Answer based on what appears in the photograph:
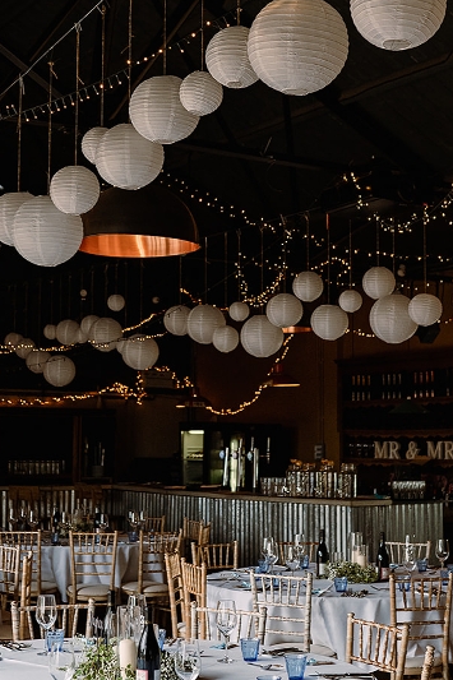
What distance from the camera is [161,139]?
4808 millimetres

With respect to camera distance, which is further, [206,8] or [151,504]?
[151,504]

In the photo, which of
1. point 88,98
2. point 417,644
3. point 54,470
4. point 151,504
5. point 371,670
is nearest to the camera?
point 371,670

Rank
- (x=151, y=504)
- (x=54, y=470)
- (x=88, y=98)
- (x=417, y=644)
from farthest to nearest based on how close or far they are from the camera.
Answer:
(x=54, y=470), (x=151, y=504), (x=88, y=98), (x=417, y=644)

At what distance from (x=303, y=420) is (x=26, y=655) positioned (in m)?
12.8

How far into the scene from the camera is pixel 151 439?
18.2 m

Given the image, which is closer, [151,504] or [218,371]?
[151,504]

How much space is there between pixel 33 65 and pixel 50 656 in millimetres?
4294

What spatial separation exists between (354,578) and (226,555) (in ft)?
12.2

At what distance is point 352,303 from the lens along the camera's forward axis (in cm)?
979

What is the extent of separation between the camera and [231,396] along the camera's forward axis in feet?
56.9

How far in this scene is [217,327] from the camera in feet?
31.7

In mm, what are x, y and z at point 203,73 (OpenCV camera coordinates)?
(-111, -1274, 4991)

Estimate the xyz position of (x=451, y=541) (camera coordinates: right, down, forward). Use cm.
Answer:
(300, 270, 1402)

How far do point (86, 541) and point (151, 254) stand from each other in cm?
519

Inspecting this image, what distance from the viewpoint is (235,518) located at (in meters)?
12.2

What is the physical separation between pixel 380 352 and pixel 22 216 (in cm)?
1115

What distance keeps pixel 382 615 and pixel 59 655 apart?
3230 mm

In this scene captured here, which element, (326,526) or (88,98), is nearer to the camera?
(88,98)

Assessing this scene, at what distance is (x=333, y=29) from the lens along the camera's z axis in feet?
12.4

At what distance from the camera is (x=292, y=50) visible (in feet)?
12.2

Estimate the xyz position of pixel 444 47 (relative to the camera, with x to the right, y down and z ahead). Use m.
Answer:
(2.24, -3.00, 10.83)

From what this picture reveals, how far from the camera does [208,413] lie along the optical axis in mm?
18486
